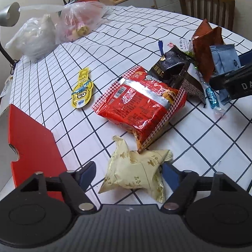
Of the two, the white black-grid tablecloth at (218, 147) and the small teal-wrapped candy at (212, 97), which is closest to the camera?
The white black-grid tablecloth is in front.

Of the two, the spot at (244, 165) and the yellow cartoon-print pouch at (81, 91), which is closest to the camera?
The spot at (244, 165) is in front.

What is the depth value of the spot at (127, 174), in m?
0.13m from the camera.

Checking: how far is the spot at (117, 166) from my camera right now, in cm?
That's 14cm.

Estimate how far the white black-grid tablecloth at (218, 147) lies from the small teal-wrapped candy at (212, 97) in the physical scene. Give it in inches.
3in or so.

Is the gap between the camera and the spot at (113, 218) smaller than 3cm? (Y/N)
N.

